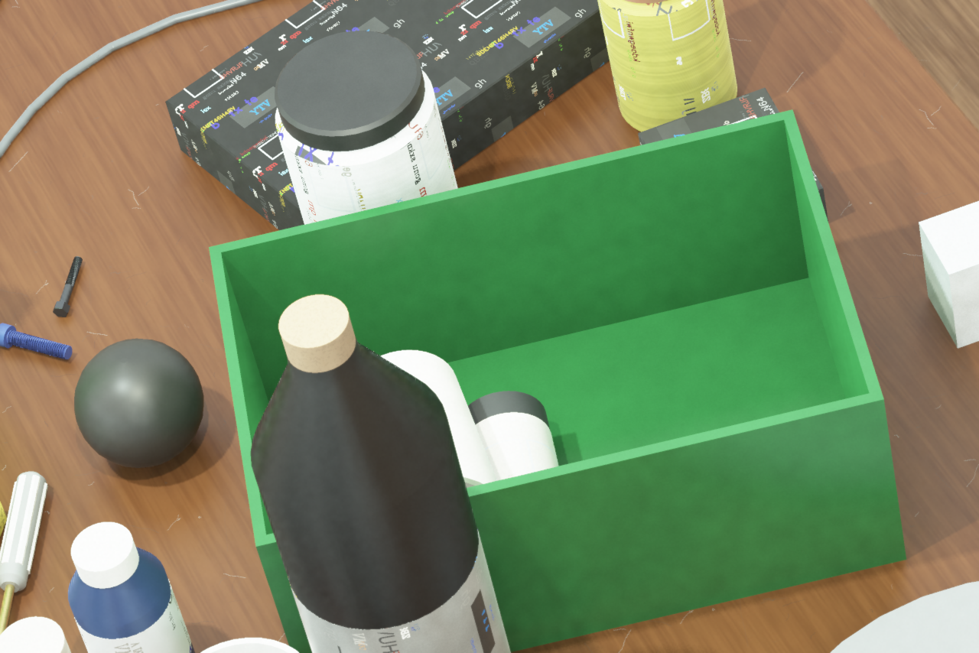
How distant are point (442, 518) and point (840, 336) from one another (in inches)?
11.70

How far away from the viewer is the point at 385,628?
1.726m

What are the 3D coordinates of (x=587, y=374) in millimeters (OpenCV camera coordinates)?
(51, 25, 2012)

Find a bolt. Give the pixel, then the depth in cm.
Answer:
(68,288), 211.2 cm

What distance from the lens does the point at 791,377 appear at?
1.988m

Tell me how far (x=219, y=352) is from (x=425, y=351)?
0.390 ft

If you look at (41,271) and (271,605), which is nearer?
(271,605)

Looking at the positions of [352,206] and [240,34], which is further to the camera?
[240,34]

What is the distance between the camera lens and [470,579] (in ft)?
5.712

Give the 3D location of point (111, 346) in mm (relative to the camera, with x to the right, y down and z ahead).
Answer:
(-194, 10, 2000)

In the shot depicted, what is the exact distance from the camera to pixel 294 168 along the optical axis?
198.2 cm

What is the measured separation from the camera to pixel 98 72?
223.4cm

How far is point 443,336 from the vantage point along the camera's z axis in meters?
2.019

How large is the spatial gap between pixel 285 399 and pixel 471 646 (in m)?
0.169

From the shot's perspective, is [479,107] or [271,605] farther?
[479,107]

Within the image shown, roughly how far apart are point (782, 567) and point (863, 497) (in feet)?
0.191

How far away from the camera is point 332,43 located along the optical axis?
1990mm

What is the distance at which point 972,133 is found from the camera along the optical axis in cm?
208.6
